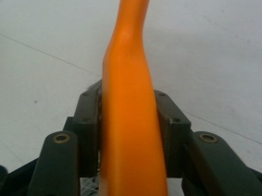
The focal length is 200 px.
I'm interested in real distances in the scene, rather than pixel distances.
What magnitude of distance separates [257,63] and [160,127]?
0.105 m

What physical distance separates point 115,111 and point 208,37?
120 mm

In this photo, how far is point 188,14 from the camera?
0.182 metres

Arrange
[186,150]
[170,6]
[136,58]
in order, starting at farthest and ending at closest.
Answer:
1. [170,6]
2. [136,58]
3. [186,150]

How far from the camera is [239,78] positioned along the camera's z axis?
14.5cm

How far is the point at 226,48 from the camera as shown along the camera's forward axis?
158 mm

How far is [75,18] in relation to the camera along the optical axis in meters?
0.214

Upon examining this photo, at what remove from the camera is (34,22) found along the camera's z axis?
0.229 metres

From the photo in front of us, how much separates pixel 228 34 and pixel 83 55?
12.1 cm

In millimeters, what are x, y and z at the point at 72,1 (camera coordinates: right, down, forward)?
(-69, -115, 230)

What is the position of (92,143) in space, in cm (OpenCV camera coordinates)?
(-1.5, 1.7, 7.4)

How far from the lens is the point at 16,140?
15.8 cm

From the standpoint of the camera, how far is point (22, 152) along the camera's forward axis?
152 mm

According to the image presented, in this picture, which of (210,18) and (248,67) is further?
(210,18)

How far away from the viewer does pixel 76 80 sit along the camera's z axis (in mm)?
175

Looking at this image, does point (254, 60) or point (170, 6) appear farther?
point (170, 6)

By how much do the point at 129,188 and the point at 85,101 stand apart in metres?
0.043

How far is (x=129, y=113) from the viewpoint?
0.082 meters

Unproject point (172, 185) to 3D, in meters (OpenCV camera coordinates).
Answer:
(0.021, 0.045, 0.107)

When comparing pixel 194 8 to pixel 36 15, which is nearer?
pixel 194 8

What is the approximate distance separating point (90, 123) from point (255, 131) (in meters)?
0.105

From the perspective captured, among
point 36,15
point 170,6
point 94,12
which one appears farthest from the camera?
point 36,15

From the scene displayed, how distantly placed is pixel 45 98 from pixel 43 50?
0.198ft
